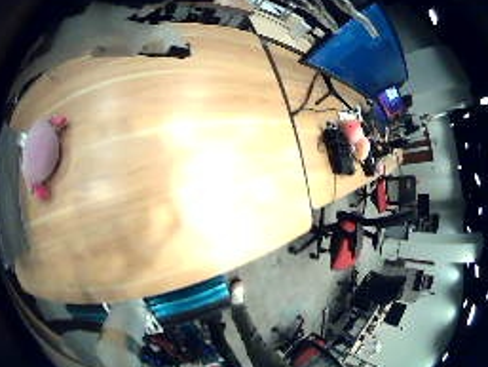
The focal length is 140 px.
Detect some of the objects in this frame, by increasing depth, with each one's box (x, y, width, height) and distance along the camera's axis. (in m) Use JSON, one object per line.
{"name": "black electronic device", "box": [323, 124, 32, 51], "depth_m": 0.486}
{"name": "pink and white plush", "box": [340, 120, 30, 40], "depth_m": 0.526}
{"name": "pink plush toy", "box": [340, 120, 25, 25], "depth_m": 0.526}
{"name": "red office chair", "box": [328, 219, 37, 51], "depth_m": 0.857}

